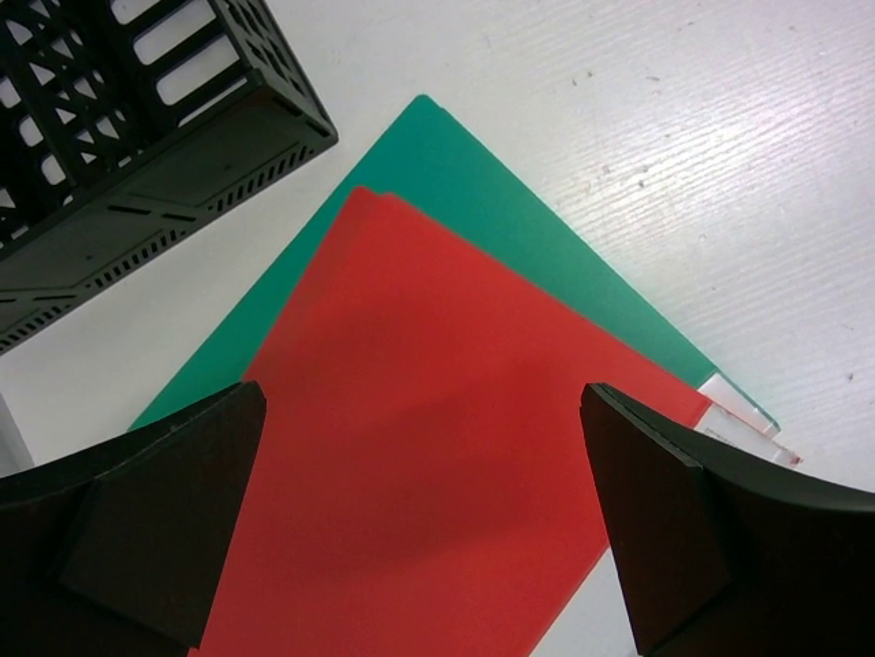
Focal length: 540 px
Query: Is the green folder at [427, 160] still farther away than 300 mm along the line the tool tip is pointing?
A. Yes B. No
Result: B.
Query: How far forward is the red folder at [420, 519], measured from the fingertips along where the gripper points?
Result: 0.018 m
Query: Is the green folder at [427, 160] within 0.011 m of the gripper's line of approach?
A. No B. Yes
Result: A.
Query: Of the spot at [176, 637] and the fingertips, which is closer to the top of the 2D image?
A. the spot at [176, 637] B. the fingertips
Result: B.
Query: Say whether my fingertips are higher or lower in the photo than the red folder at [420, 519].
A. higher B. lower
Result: A.
